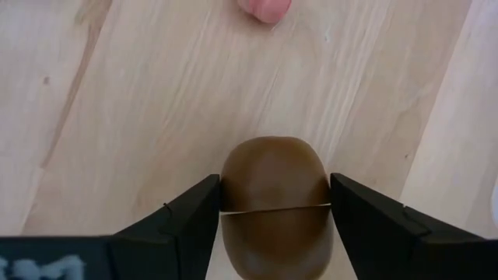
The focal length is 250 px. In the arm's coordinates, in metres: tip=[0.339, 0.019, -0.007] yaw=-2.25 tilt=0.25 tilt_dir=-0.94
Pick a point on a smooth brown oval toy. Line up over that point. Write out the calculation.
Smooth brown oval toy: at (273, 203)
Where the gripper would land: (273, 184)
Error right in the picture ≈ -0.003 m
Error up in the picture ≈ 0.000 m
Picture right, in the arm's axes = (cos(yaw), sin(yaw)) = (cos(-2.25), sin(-2.25)) = (-0.628, -0.778)
Picture up, in the arm's axes = (-sin(yaw), cos(yaw)) = (0.778, -0.628)
Move = error right × picture right + error up × picture up = -0.003 × (-0.628, -0.778) + 0.000 × (0.778, -0.628) = (0.002, 0.002) m
New position = tip + move = (0.339, 0.019) + (0.002, 0.002) = (0.341, 0.021) m
Distance to move = √(0.002² + 0.002²) = 0.003 m
Lined up before the move (within 0.02 m)? 0.003 < 0.02, so yes
